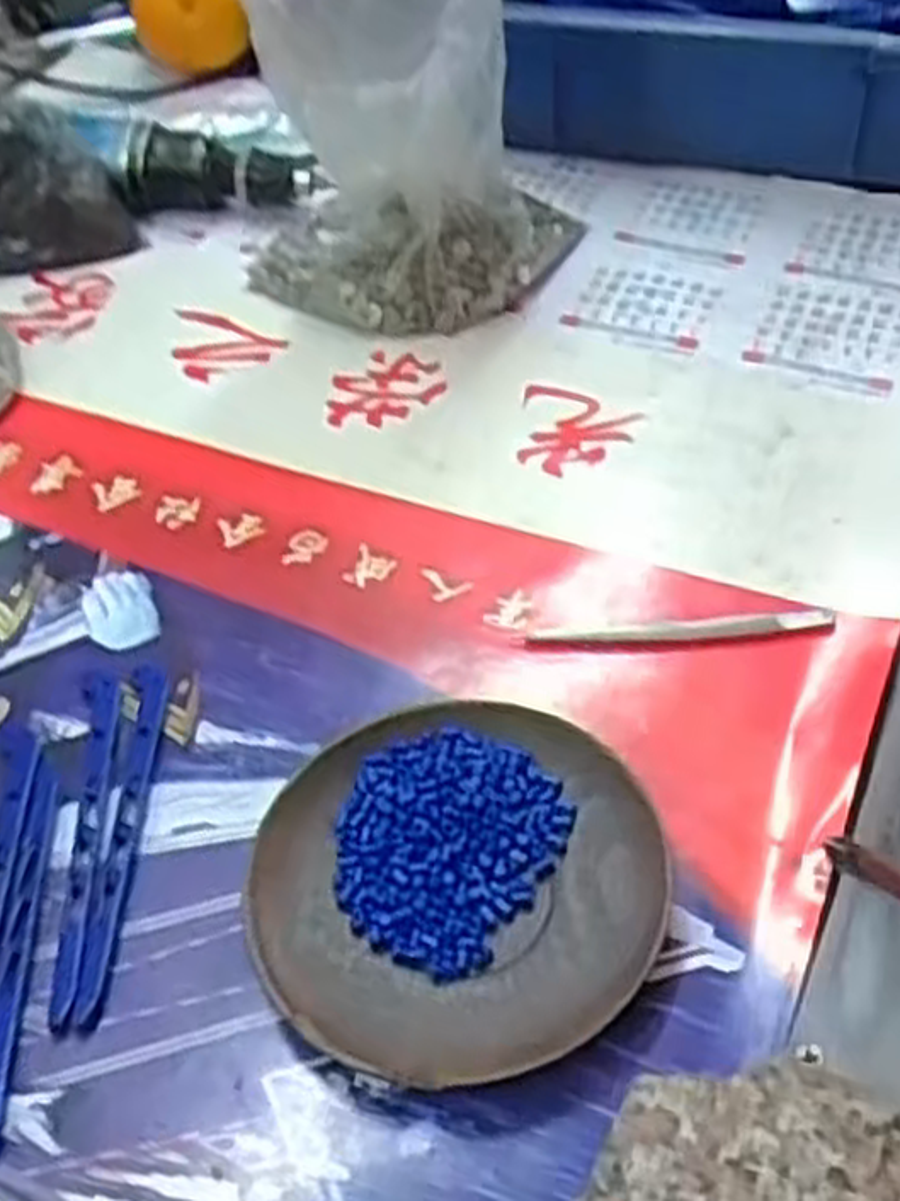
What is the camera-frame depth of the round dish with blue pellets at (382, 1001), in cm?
35.7
